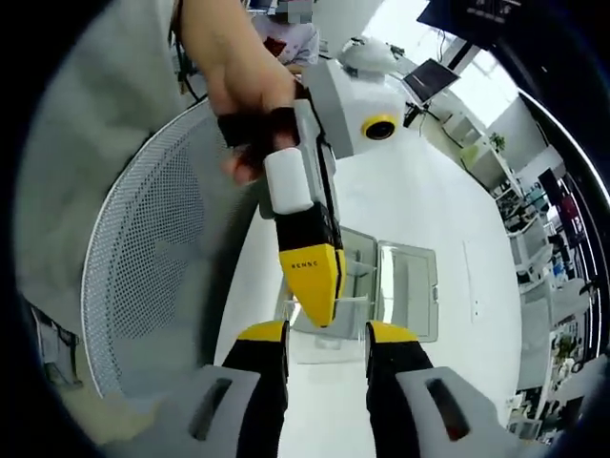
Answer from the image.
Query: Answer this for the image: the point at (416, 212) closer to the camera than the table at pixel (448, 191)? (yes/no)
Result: yes
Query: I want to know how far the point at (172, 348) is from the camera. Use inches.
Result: 6.4 in
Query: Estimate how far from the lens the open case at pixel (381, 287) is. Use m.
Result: 0.295 m
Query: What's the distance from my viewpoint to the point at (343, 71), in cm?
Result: 10.0 cm
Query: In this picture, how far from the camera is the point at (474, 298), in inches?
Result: 17.0 in
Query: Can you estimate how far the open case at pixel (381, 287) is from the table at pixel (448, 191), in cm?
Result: 54.7 cm
